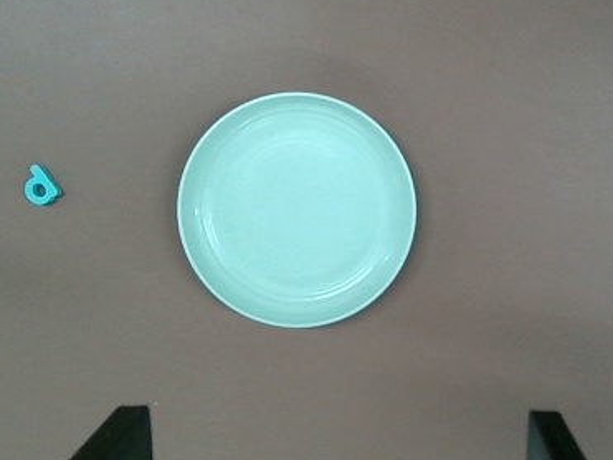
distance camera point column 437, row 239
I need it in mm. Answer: Around 559 mm
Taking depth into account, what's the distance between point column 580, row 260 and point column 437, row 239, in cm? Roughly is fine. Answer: Around 13 cm
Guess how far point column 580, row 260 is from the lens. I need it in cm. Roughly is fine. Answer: Around 55 cm
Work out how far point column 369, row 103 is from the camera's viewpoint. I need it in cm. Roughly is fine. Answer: Around 55 cm
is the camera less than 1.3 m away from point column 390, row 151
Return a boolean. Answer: True
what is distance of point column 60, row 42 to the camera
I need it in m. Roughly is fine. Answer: Around 0.56 m
